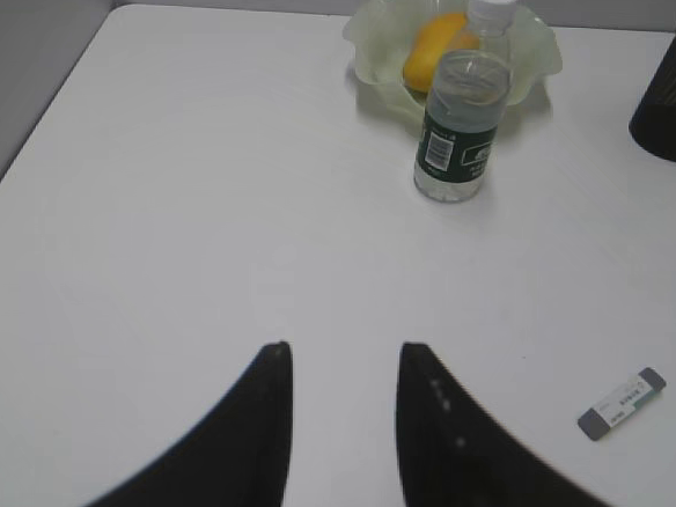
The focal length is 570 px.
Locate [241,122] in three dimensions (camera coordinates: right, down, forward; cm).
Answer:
(-9.4, -12.7, 54.6)

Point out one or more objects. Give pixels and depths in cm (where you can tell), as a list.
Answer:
- plate (377, 34): 59.0 cm
- mango (435, 46)
- bottle (461, 126): 42.4 cm

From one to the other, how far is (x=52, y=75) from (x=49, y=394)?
335mm

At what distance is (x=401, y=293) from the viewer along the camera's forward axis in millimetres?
426

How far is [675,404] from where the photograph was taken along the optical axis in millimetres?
379

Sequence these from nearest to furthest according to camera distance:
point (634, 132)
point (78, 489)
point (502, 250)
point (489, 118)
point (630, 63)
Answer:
point (78, 489)
point (489, 118)
point (502, 250)
point (634, 132)
point (630, 63)

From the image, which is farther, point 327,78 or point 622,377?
point 327,78

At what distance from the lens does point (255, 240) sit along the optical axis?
45.3 cm

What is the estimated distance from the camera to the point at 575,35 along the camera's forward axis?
2.181 feet

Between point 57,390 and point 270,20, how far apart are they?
18.93 inches

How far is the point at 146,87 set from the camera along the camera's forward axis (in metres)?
0.576

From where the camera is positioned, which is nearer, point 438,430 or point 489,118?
point 438,430

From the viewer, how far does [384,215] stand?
47.5 centimetres

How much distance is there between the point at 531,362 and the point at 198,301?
9.34 inches

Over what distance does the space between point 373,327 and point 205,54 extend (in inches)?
14.99

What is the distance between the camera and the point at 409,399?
10.4cm

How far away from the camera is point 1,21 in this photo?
0.464 metres

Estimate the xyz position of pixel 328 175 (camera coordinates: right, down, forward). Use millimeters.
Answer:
(-9, -70, 503)
